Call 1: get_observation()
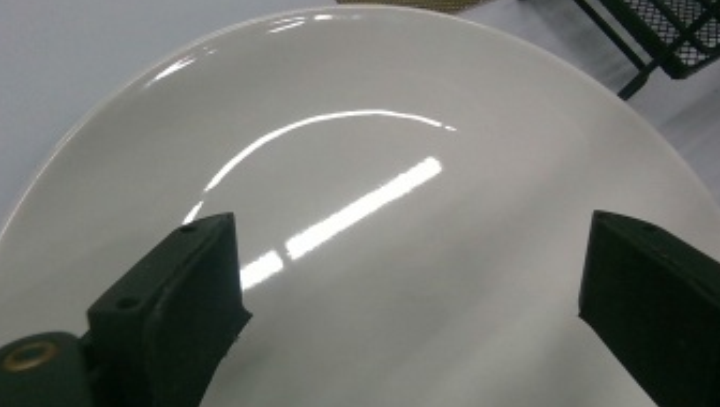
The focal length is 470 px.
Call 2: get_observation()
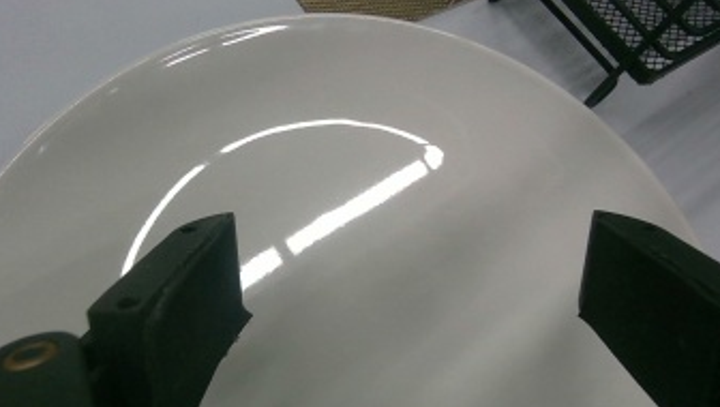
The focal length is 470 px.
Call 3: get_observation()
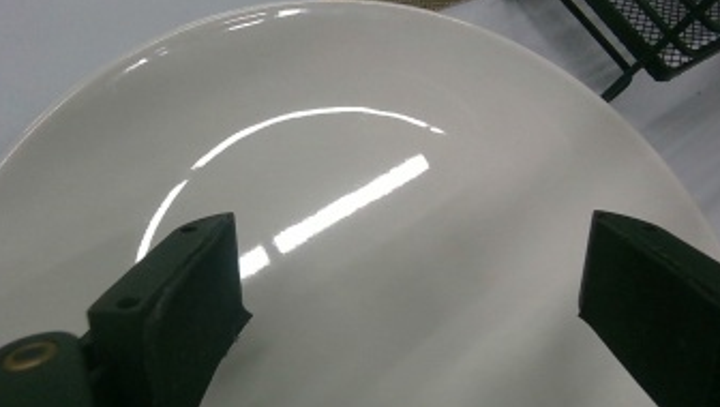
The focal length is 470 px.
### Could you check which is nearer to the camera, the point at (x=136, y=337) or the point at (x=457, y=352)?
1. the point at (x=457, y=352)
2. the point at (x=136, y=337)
2

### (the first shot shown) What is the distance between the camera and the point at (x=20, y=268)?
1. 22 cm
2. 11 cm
2

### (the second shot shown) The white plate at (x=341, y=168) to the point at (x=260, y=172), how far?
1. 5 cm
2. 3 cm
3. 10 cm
2

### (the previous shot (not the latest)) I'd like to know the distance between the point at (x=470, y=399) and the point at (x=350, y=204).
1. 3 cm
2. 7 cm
2

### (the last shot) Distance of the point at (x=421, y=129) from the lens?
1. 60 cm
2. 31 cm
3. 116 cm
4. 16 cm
4

